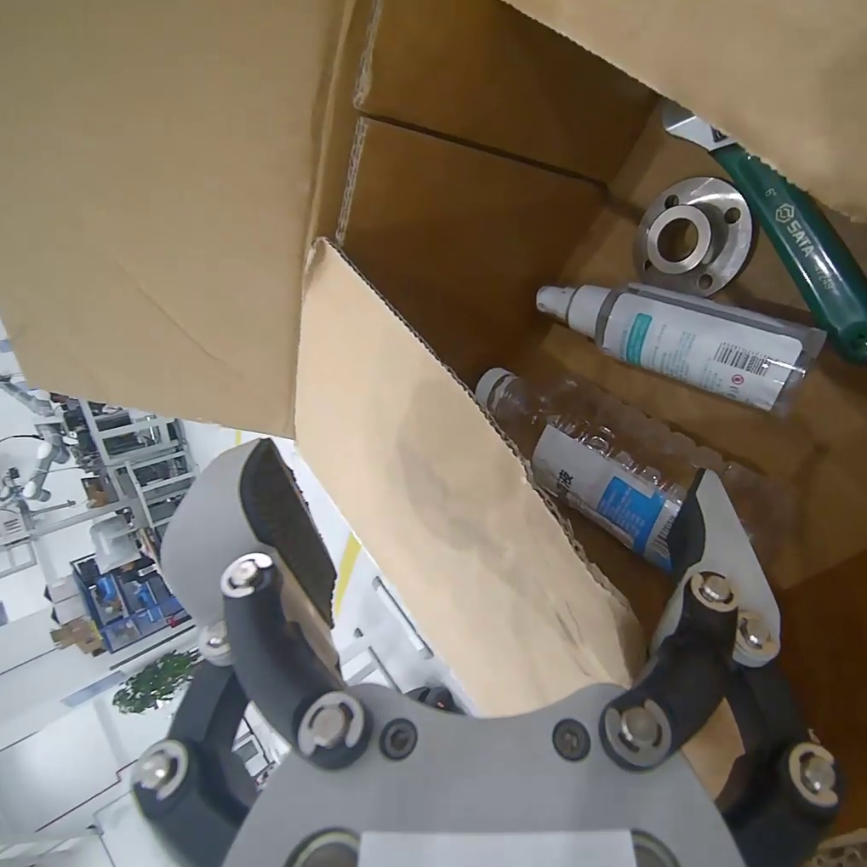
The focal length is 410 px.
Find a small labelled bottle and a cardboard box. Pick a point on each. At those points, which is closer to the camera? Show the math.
Small labelled bottle: pixel (748, 356), depth ≈ 16.4 cm
Cardboard box: pixel (154, 191), depth ≈ 12.9 cm
Comparison: 12.9 < 16.4
Answer: cardboard box
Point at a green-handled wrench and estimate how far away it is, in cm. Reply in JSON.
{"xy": [839, 294], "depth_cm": 15.8}
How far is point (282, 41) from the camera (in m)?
0.104
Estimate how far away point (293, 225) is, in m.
0.142
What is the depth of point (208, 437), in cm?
319.4
